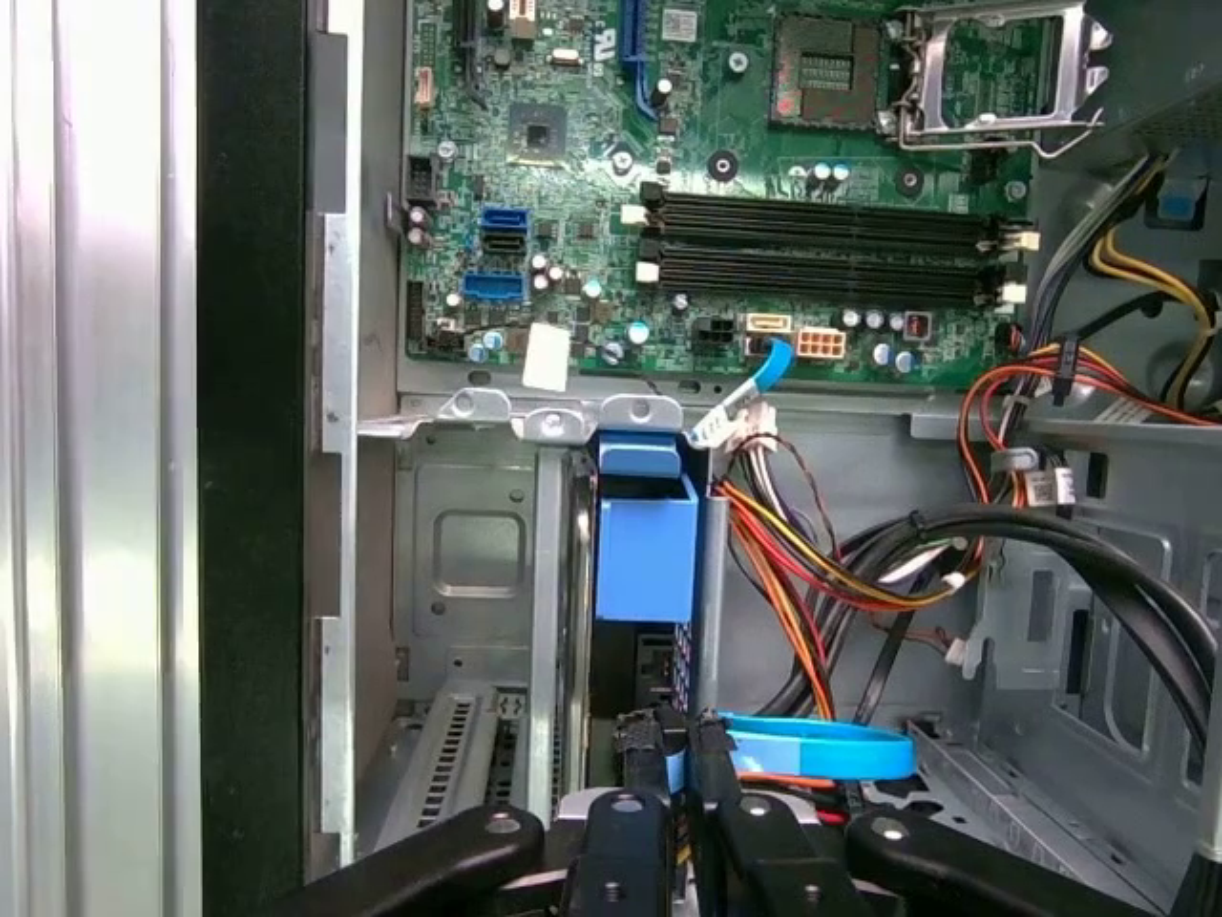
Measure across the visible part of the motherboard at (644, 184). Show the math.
Actual size: about 24.5 cm
Edges: (404, 176), (1026, 197)
Size in pixels = sqrt((1026 - 404)^2 + (197 - 176)^2) = 622 px
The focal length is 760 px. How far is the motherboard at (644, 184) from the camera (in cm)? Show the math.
Depth = focal length * actual size / size in pixels = 760 * 24.5 / 622 = 29.9 cm
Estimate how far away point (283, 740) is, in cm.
14.2
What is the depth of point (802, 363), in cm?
30.3
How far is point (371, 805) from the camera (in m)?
0.225
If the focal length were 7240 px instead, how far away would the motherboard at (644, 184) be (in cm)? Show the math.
Depth = focal length * actual size / size in pixels = 7240 * 24.5 / 622 = 285.2 cm
